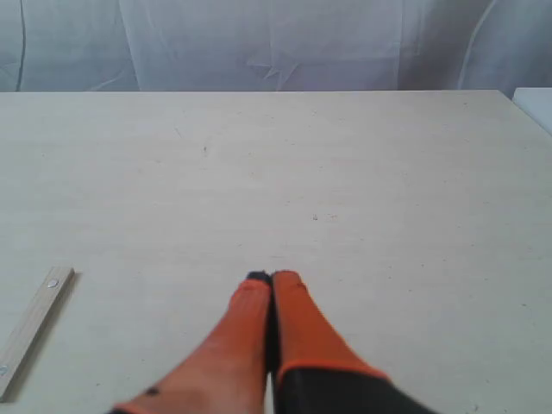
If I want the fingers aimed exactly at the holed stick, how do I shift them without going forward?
Adjust 0.173 metres to the left and 0.133 metres down.
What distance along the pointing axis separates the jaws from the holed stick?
Around 0.158 metres forward.
